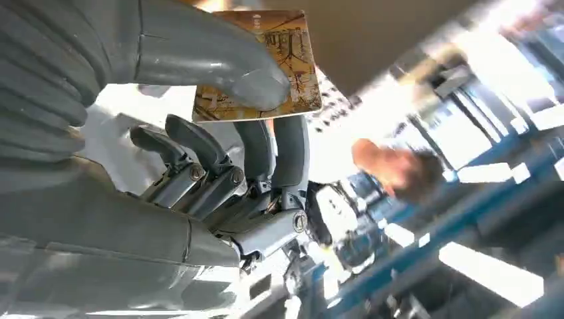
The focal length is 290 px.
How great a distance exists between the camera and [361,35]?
31.2cm

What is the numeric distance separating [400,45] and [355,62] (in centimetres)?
4.9

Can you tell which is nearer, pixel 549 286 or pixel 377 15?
pixel 377 15

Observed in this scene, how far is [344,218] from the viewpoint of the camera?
2073 mm

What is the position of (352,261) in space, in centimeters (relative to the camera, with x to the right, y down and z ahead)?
(50.8, 72.8, 208.8)

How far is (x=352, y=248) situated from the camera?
82.96 inches

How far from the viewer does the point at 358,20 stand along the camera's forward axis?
319mm

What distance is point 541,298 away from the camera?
1964 millimetres

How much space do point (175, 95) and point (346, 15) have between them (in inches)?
14.44

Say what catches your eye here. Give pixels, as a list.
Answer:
- card [300,65]

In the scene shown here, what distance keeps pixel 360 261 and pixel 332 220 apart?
0.360 m

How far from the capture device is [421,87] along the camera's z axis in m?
2.785

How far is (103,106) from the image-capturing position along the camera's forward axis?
0.451m

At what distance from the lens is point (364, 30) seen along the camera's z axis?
313mm

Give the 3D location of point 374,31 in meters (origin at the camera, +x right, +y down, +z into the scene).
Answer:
(0.100, -0.141, 0.310)

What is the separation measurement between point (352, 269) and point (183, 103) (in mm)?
1873
